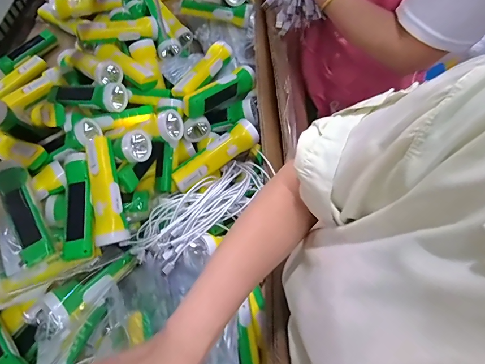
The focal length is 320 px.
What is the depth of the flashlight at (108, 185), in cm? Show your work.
Edge pixels: (92, 138), (114, 244)
True size ≈ 17.0 cm
Size in pixels = √((114 − 92)² + (244 − 138)²) = 108 px
Depth = focal length × true size / size in pixels = 320 × 17.0 / 108 = 50.4 cm
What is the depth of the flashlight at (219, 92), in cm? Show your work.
Edge pixels: (184, 114), (254, 74)
True size ≈ 15.5 cm
Size in pixels = √((254 − 184)² + (114 − 74)²) = 81 px
Depth = focal length × true size / size in pixels = 320 × 15.5 / 81 = 61.2 cm
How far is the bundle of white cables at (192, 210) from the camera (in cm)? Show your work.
Edge pixels: (140, 262), (267, 160)
True size ≈ 26.3 cm
Size in pixels = √((267 − 140)² + (262 − 160)²) = 163 px
Depth = focal length × true size / size in pixels = 320 × 26.3 / 163 = 51.6 cm
